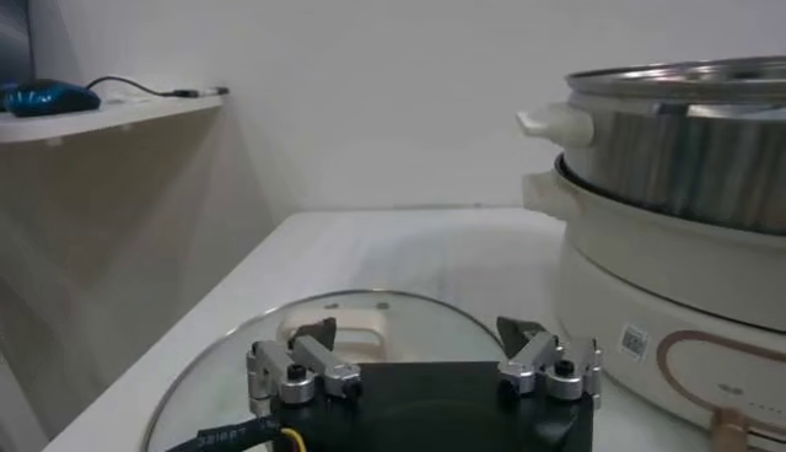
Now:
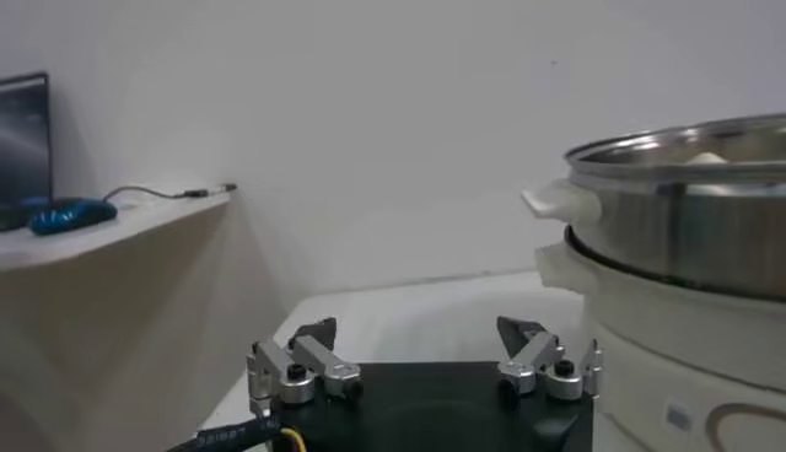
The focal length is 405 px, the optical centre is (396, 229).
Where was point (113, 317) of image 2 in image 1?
[102, 216]
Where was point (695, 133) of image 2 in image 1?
[710, 70]
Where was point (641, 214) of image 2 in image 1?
[636, 137]
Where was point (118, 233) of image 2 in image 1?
[99, 122]
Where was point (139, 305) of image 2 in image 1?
[127, 206]
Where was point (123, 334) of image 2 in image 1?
[112, 233]
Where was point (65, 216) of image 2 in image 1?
[43, 98]
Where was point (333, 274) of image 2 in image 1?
[323, 192]
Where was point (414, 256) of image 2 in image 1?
[406, 181]
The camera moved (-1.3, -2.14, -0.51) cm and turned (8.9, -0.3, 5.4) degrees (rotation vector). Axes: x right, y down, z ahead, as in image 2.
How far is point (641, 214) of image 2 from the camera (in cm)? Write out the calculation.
In image 1: (636, 137)
Lens distortion: small
With the camera's turn undone = (636, 137) rotated by (-8.9, 0.3, -5.4) degrees = (626, 180)
Parallax in y = 180 - 214 = -34 px
Pixels from centre = 180 - 229 = -49 px
Depth = (focal length × move down - pixels from centre × move ahead) / parallax = (405 × (-2.14) - (-49) × (-0.51)) / (-34) = (-866.7 - 24.99) / (-34) = -891.69 / (-34) = 26.2 cm
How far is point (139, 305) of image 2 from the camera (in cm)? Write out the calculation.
In image 1: (127, 206)
Lens distortion: small
With the camera's turn undone = (127, 206) rotated by (-8.9, 0.3, -5.4) degrees = (130, 294)
Parallax in y = 294 - 305 = -11 px
Pixels from centre = 294 - 229 = 65 px
Depth = (focal length × move down - pixels from centre × move ahead) / parallax = (405 × (-2.14) - 65 × (-0.51)) / (-11) = (-866.7 - (-33.15)) / (-11) = -833.55 / (-11) = 75.8 cm
